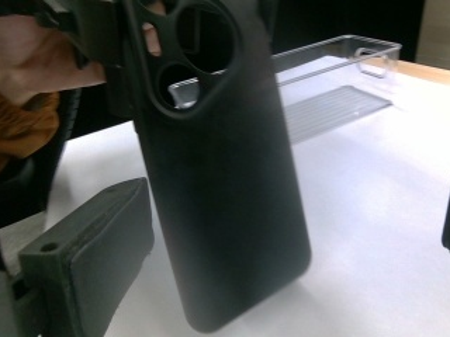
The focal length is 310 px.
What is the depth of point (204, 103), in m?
0.13
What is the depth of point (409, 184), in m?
0.26
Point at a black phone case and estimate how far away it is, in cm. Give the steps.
Pixel: (214, 143)
Edge pixels: (148, 169), (287, 141)
Size in pixels = sqrt((287 - 148)^2 + (169 - 141)^2) = 142 px
True size: about 6.5 cm
Depth = focal length * true size / size in pixels = 310 * 6.5 / 142 = 14.2 cm
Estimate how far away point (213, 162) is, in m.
0.13
